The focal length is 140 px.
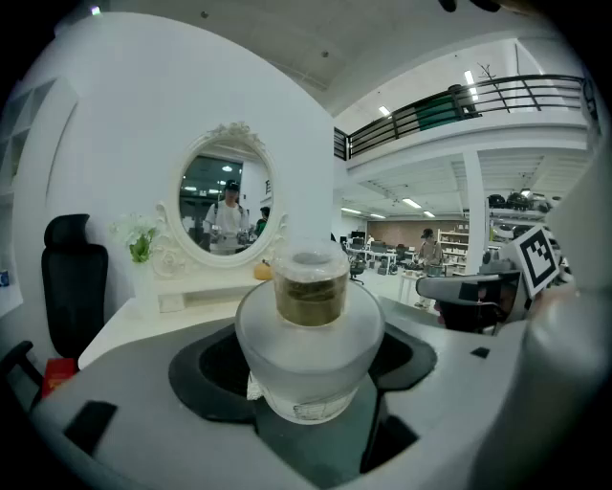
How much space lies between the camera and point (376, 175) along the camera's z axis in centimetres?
272.0

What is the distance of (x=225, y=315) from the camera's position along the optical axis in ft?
1.529

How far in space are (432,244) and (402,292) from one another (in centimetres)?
110.2

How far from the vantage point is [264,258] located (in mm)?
723

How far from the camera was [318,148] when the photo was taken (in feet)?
2.944

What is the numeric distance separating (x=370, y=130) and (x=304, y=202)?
3185mm

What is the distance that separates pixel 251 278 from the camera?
0.643 m

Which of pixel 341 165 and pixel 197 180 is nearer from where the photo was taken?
pixel 197 180

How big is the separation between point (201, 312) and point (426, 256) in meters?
3.315

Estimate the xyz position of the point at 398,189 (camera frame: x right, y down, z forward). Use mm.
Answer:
(2687, -1623, 3633)

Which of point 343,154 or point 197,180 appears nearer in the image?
point 197,180

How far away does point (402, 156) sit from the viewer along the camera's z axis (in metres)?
2.016

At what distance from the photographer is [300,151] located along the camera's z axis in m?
0.810

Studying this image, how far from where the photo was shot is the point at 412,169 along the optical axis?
2223 mm

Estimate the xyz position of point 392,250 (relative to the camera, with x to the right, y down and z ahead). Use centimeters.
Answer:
(350.4, 22.6, 532.8)

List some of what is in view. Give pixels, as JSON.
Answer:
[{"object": "bottle", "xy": [308, 334]}]

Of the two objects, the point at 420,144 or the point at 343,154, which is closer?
the point at 420,144

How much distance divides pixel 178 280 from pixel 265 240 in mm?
439
